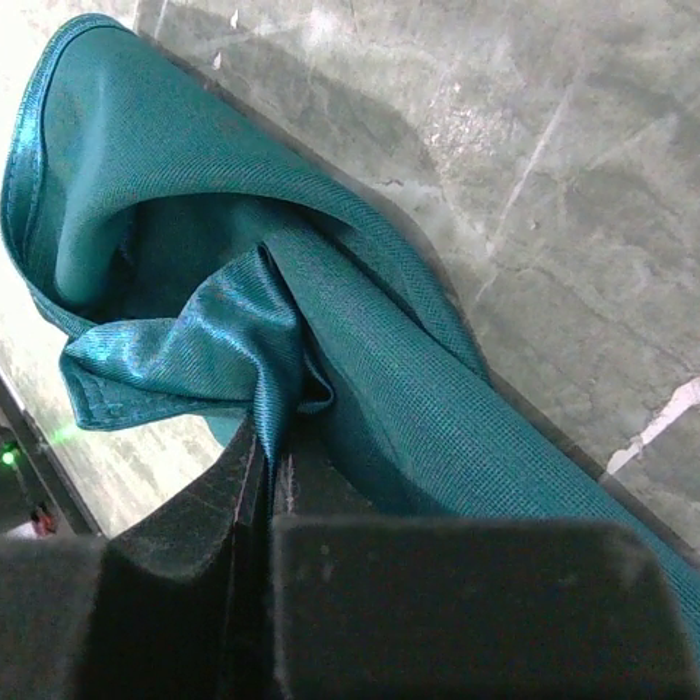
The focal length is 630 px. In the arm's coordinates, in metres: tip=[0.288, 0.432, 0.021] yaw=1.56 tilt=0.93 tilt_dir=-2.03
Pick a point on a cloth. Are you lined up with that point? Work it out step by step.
Cloth: at (238, 295)
Spot straight below the gripper: (307, 414)
Error right in the image ≈ 0.002 m
Error up in the image ≈ 0.038 m
Image right, in the arm's axes = (cos(yaw), sin(yaw)) = (cos(1.56), sin(1.56)) = (0.011, 1.000)
Image up, in the arm's axes = (-sin(yaw), cos(yaw)) = (-1.000, 0.011)
Move = error right × image right + error up × image up = 0.002 × (0.011, 1.000) + 0.038 × (-1.000, 0.011) = (-0.038, 0.002) m
Goal = tip + move = (0.288, 0.432) + (-0.038, 0.002) = (0.250, 0.434) m
Distance to move = √((-0.038)² + 0.002²) = 0.038 m
Lined up (within 0.02 m)? 0.038 ≥ 0.02, so no
